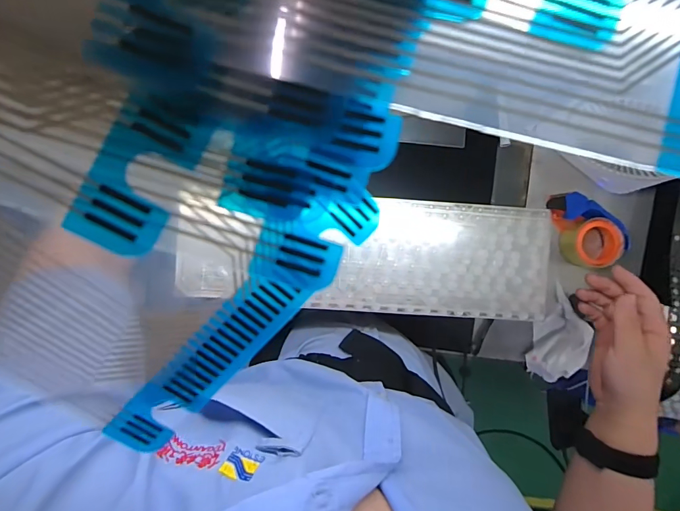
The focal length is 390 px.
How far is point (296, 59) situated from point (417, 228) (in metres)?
0.388

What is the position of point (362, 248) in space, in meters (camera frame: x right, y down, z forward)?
(0.025, -0.008, 0.439)

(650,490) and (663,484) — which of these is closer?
(650,490)

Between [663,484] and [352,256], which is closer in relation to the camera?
[352,256]

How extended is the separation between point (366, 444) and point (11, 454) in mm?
218

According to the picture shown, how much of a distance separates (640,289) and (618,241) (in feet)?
1.011

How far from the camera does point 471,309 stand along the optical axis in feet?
1.483

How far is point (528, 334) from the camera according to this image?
2.288 feet

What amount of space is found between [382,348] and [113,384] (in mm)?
281

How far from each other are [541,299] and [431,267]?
0.138m

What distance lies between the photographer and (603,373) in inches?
16.57

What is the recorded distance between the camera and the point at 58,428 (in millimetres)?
214

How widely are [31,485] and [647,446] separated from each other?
511 mm

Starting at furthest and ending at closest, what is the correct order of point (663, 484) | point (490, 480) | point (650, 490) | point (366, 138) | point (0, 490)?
point (663, 484), point (650, 490), point (490, 480), point (0, 490), point (366, 138)

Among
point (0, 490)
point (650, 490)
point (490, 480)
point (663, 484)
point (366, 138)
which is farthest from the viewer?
point (663, 484)

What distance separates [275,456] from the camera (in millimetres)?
238

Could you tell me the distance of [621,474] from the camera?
1.311 feet

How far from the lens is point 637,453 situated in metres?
0.397

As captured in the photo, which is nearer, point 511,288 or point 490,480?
point 490,480

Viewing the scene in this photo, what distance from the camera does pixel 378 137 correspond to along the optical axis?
0.394ft

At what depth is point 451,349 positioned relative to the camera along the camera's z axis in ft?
2.242

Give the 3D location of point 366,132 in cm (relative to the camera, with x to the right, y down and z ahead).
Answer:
(0.8, -3.8, 11.9)

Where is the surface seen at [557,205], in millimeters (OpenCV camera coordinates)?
(383, -87, 688)
